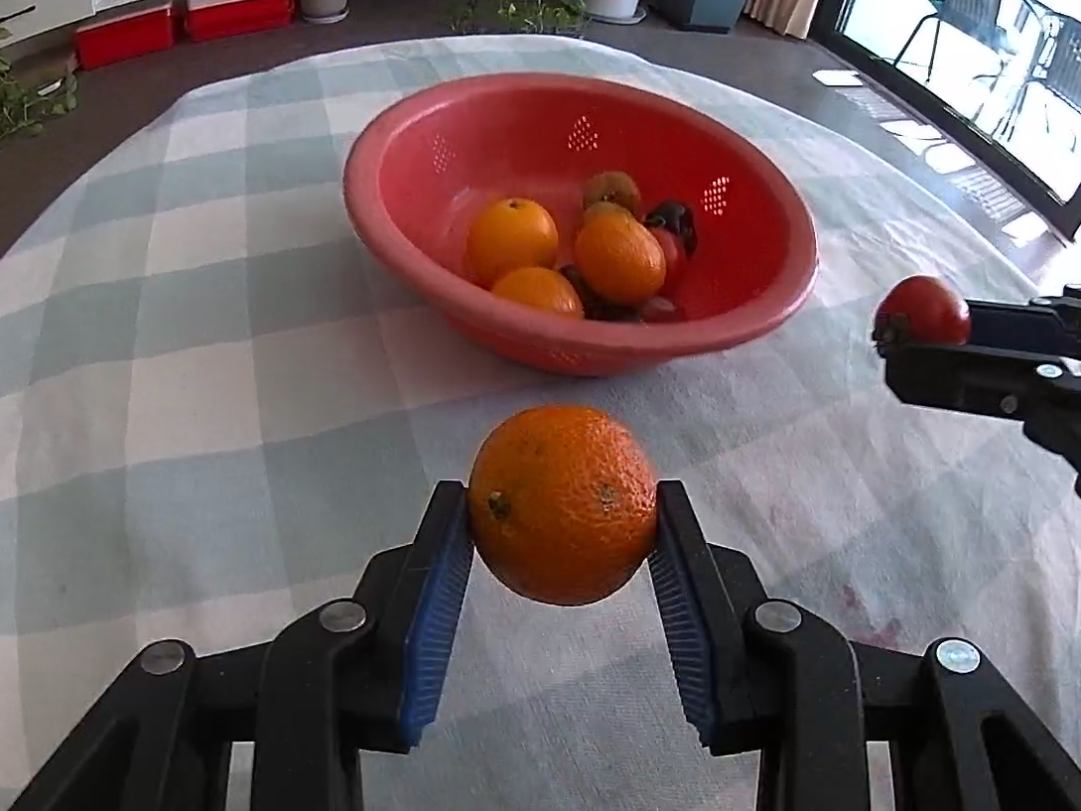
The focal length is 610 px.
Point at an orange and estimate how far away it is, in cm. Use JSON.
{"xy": [563, 503], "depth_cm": 9.8}
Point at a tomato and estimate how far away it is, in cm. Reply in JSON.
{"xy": [927, 307], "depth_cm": 14.9}
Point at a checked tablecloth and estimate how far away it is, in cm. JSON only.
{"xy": [181, 325], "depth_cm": 21.9}
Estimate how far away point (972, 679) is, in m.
0.058
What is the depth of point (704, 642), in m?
0.076
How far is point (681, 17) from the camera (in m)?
2.051
